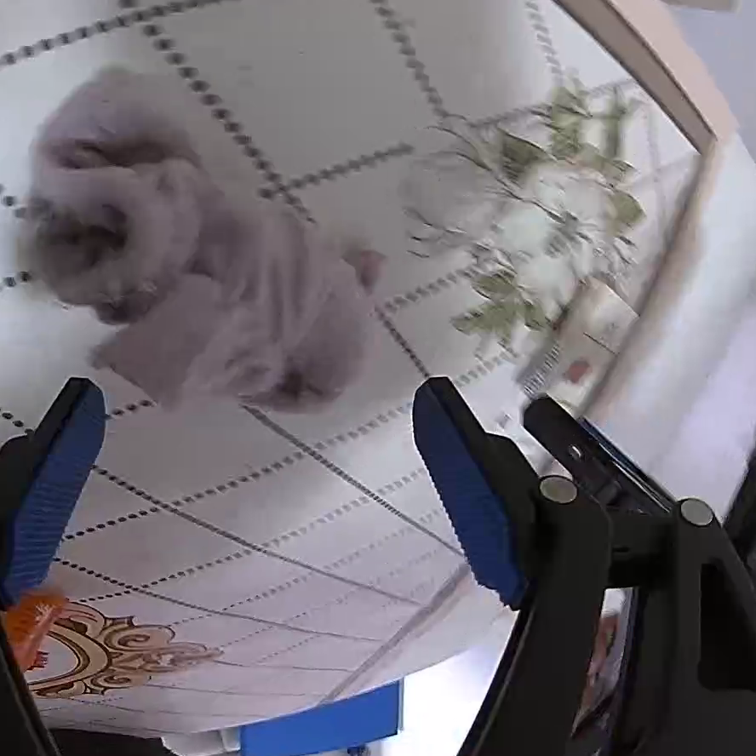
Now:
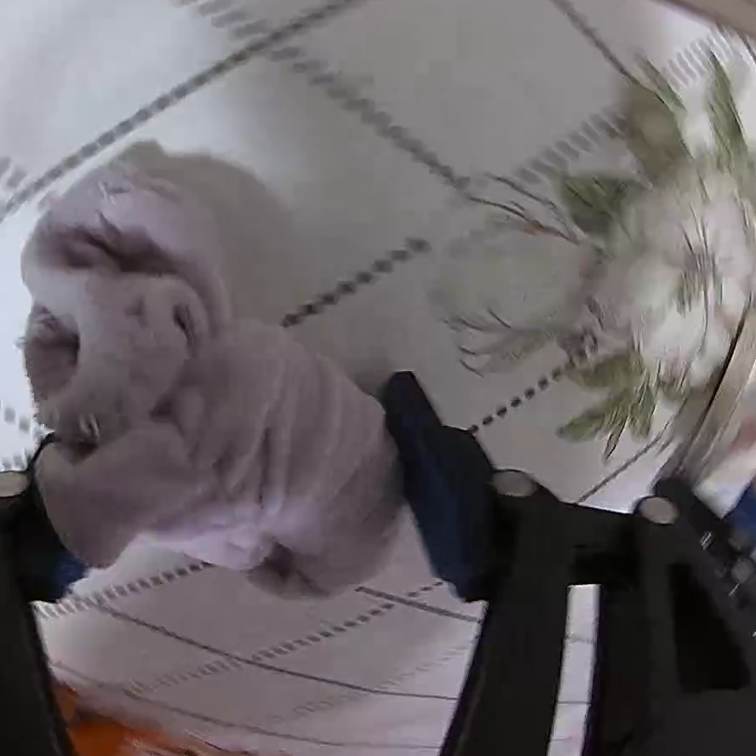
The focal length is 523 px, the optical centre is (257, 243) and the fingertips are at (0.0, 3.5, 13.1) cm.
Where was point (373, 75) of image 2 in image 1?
[415, 20]
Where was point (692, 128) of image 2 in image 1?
[589, 135]
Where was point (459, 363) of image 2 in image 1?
[404, 244]
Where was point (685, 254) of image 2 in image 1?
[561, 217]
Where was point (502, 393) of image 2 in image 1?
[423, 277]
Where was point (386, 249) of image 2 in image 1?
[384, 145]
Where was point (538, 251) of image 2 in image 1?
[475, 180]
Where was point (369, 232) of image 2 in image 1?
[379, 129]
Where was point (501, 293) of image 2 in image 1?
[446, 200]
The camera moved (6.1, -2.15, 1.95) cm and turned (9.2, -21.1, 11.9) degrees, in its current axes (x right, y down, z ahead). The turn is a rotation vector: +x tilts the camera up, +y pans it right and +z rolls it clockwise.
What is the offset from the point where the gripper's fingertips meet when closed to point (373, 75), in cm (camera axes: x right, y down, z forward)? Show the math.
Match in image 1: (415, 20)
Lens distortion: large, but it has little effect on this depth
Corrected for the turn = (415, 20) rotated by (-9.2, 21.1, -11.9) degrees = (591, 32)
Parallax in x = 591 - 373 = 218 px
Pixels from centre = 591 - 257 = 334 px
Depth = (focal length * move right - pixels from centre * move ahead) / parallax = (523 * 6.1 - 334 * 1.95) / 218 = (3190.3 - 651.3) / 218 = 2539 / 218 = 11.6 cm
Right of the camera ≈ 2.7 cm
Down from the camera ≈ -4.0 cm
Offset = (right, down, depth) - fingertips = (2.7, -4.0, 11.6) - (0.0, 3.5, 13.1) = (2.7, -7.5, -1.5) cm
Would the fingertips close on that exact spot? no
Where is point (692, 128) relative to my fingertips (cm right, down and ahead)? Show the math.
Match in image 1: (589, 135)
Lens distortion: too large to triangulate
Depth ≈ 11.5 cm
Right of the camera ≈ 13.2 cm
Down from the camera ≈ -3.5 cm
Offset = (right, down, depth) - fingertips = (13.2, -3.5, 11.5) - (0.0, 3.5, 13.1) = (13.2, -7.0, -1.6) cm
Would the fingertips close on that exact spot? no
